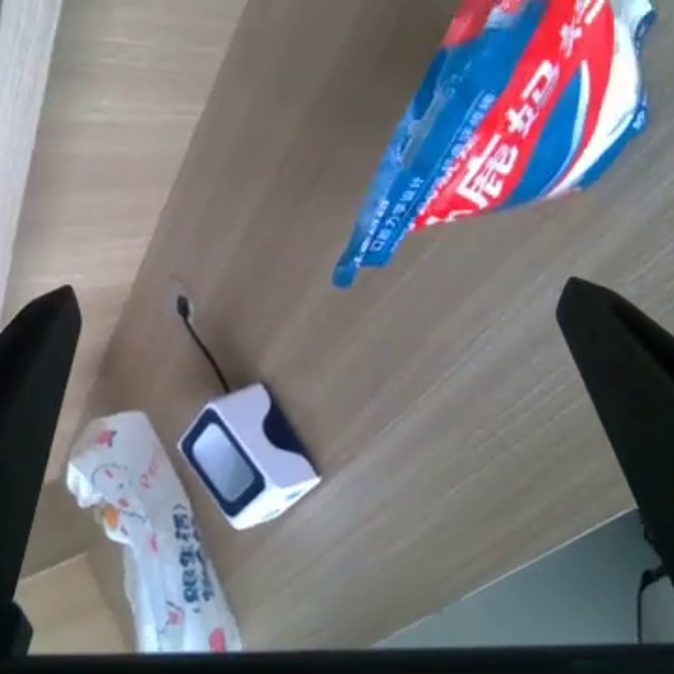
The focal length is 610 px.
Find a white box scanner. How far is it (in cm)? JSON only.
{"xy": [242, 448], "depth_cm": 53.8}
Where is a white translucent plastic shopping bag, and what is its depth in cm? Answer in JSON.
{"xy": [122, 480], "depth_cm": 67.0}
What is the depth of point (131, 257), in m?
0.68
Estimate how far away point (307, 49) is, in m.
0.48
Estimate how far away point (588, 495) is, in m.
0.37
